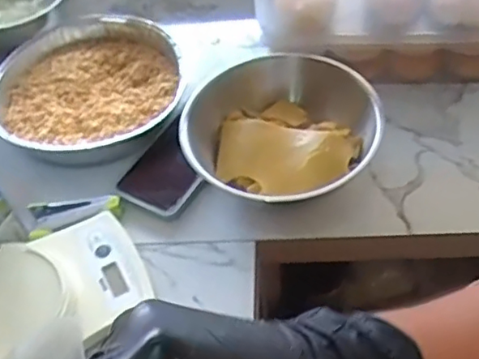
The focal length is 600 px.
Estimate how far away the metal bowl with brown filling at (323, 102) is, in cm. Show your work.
Endpoints: (178, 128), (384, 128)
True size ≈ 20.6 cm
Size in pixels = 384 − 178 = 206 px
Depth = focal length × true size / size in pixels = 600 × 20.6 / 206 = 60.0 cm
